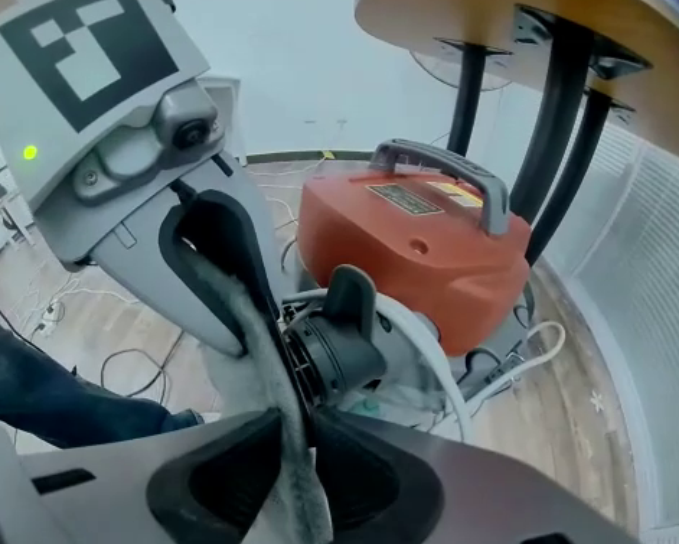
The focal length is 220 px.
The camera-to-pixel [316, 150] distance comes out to 69 in.
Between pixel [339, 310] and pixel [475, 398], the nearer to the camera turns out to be pixel [339, 310].
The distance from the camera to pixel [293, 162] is 69 in.
